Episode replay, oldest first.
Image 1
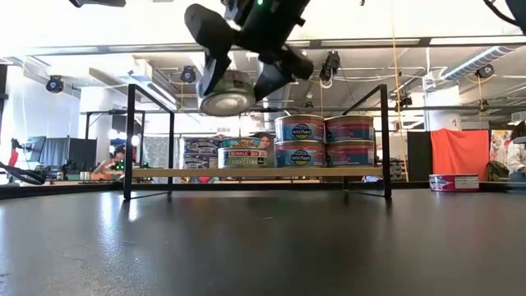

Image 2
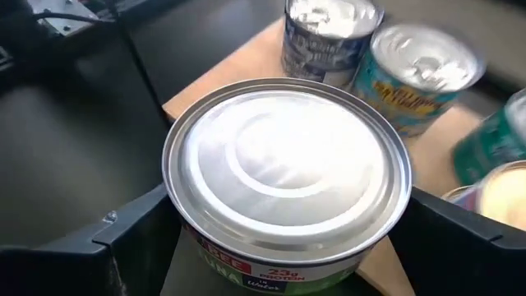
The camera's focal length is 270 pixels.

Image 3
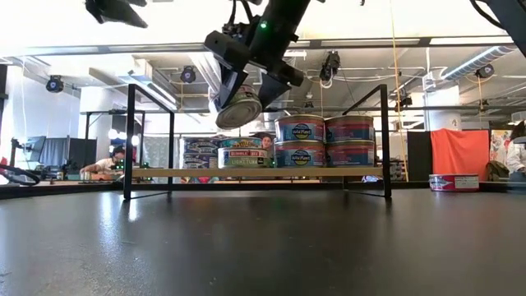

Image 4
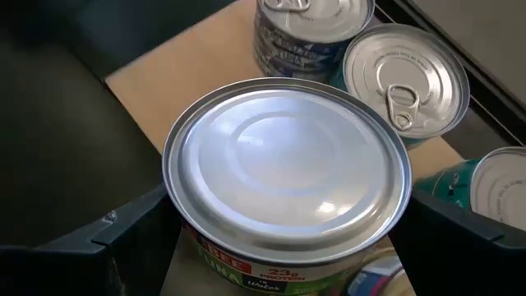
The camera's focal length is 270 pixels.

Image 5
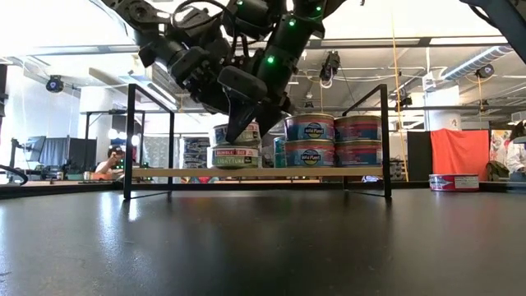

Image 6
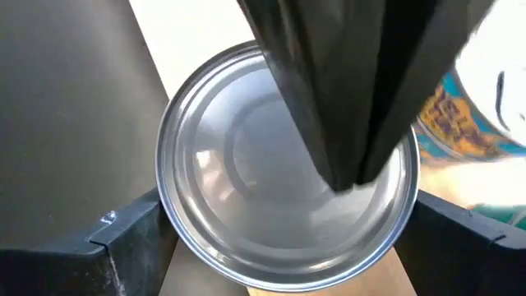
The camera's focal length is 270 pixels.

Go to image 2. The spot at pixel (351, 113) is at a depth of 11 centimeters.
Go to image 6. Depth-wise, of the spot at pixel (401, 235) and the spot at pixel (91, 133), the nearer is the spot at pixel (401, 235).
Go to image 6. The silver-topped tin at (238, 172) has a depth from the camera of 10 centimeters.
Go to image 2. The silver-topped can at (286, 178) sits 9 centimeters from the camera.
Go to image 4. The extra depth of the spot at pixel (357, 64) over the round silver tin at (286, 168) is 9 centimeters.
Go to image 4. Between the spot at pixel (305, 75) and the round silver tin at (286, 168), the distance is 14 centimeters.
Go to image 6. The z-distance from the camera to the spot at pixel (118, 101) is 20 centimeters.
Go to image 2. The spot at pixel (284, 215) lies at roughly 8 centimeters from the camera.
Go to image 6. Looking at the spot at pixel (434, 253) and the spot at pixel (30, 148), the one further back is the spot at pixel (30, 148).
